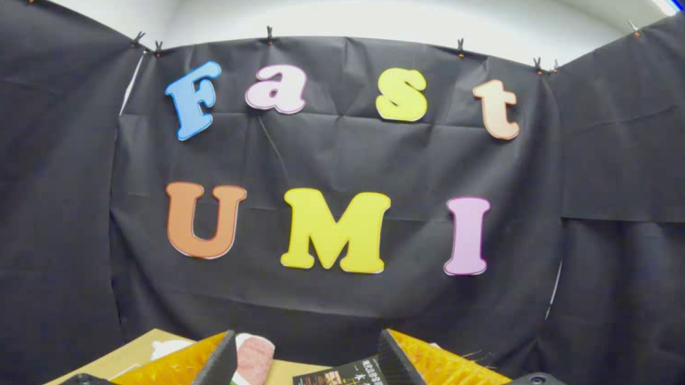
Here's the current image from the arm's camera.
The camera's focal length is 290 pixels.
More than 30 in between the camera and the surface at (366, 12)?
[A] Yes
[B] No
A
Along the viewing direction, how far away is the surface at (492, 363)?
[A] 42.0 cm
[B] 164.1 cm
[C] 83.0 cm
C
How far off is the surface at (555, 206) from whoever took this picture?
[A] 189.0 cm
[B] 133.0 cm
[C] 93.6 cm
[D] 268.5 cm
C
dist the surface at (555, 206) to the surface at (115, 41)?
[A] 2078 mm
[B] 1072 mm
A
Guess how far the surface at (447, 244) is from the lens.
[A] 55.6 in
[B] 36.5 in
B
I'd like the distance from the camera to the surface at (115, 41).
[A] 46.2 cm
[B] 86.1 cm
B
